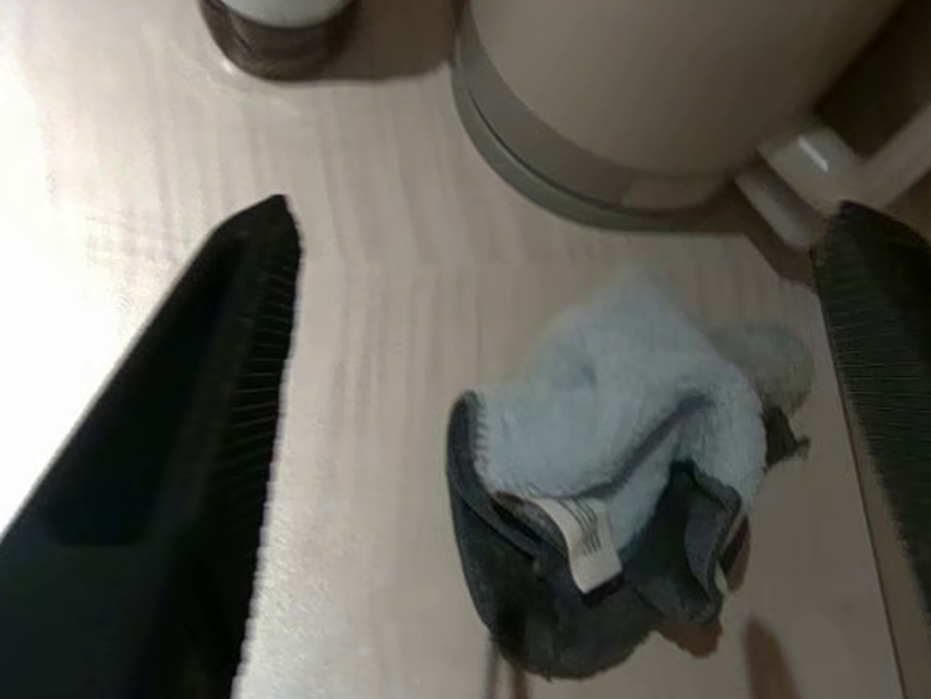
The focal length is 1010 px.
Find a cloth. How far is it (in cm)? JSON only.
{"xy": [610, 442], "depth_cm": 29.0}
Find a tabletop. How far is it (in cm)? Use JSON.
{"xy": [359, 224], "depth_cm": 38.8}
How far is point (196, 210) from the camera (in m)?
0.379
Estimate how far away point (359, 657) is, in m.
0.330
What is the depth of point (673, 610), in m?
0.299
